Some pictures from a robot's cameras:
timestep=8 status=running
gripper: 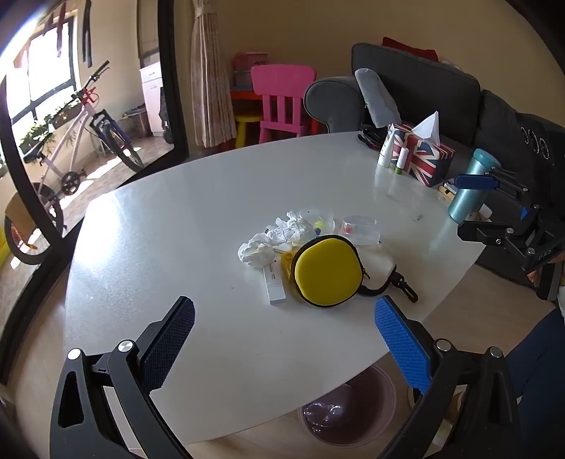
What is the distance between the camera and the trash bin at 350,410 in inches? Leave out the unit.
17.6
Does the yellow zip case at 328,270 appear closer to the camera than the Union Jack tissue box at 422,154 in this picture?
yes
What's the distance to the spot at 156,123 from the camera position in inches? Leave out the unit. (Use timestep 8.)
66.9
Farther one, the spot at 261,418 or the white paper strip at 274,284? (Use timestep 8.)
white paper strip at 274,284
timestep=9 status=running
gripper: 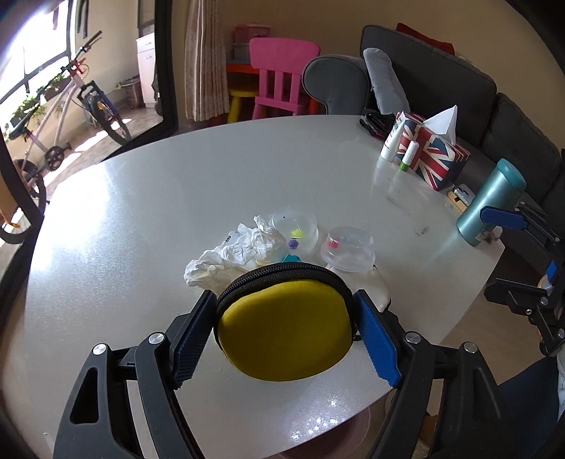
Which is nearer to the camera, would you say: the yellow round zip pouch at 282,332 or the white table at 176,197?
yellow round zip pouch
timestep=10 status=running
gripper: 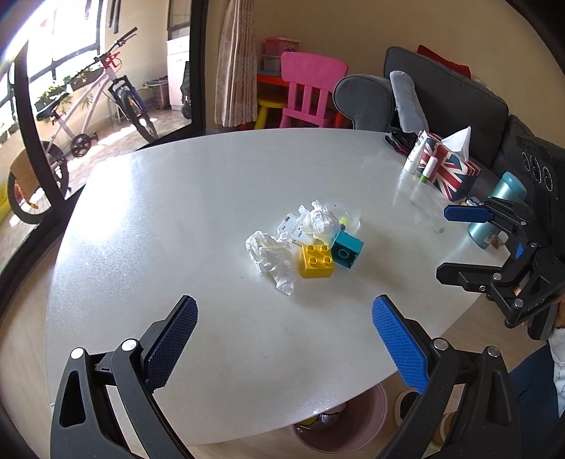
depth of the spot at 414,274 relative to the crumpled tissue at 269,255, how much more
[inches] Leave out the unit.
1.7
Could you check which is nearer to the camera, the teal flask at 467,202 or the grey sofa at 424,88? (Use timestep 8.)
teal flask
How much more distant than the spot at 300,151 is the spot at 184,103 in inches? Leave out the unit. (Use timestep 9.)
27.9
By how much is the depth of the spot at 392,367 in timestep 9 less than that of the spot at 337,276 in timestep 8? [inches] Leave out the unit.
6.2
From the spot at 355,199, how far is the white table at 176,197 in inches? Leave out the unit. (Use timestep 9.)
10.1
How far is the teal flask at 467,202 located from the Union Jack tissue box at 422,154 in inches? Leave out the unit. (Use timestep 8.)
6.4
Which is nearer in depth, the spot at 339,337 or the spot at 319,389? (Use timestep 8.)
spot at 319,389
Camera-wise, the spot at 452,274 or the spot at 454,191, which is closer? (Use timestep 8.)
spot at 452,274
